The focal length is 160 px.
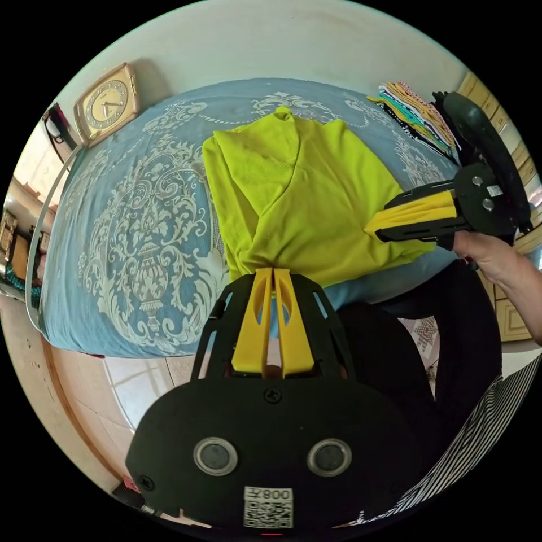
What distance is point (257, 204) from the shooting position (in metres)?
0.272

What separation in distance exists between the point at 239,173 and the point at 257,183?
50 millimetres

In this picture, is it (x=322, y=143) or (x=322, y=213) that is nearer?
(x=322, y=213)

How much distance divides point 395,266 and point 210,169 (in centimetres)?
45.8

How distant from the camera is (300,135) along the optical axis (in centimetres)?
29.6

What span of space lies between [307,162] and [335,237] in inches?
6.97

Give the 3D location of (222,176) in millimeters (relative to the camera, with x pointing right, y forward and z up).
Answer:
(-108, 295, 212)

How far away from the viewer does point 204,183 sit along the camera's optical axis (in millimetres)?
312

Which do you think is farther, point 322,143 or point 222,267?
point 322,143

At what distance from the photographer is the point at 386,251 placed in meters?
0.254

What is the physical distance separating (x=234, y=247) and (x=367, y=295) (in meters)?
0.266

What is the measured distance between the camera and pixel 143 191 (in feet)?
1.017

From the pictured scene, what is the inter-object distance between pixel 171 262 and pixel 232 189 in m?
0.186

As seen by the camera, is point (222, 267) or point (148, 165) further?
point (148, 165)

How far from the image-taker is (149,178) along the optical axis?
0.321 meters

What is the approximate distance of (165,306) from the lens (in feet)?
0.820

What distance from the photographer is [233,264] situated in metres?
0.262

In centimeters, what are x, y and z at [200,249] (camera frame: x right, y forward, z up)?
(-13.4, 27.9, 4.9)

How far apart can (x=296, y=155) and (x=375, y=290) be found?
325 millimetres

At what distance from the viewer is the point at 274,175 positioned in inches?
10.90

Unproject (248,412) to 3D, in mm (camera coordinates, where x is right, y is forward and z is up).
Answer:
(-8, 42, -48)
